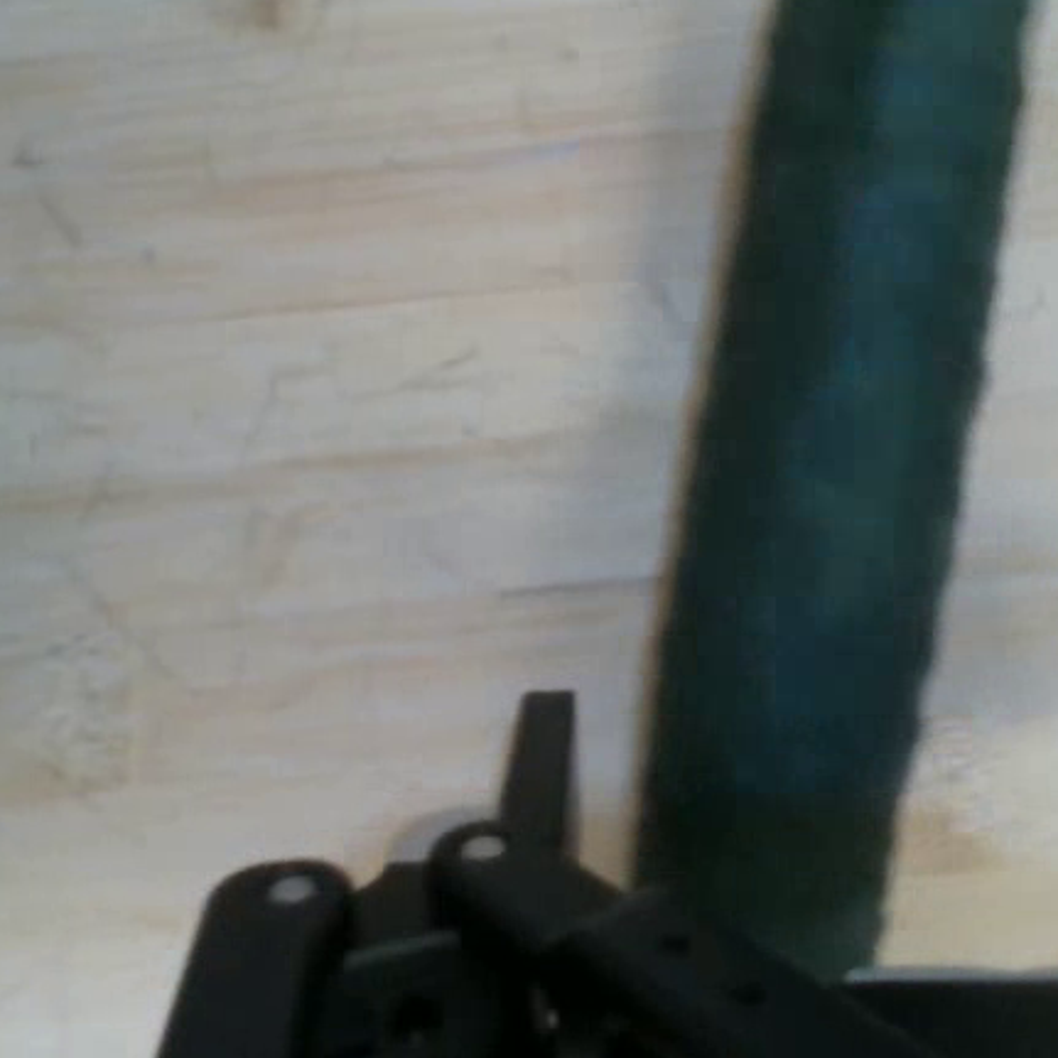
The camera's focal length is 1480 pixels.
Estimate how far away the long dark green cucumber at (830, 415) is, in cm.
21.8
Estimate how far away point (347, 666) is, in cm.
22.0
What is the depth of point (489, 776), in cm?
21.7
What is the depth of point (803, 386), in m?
0.22
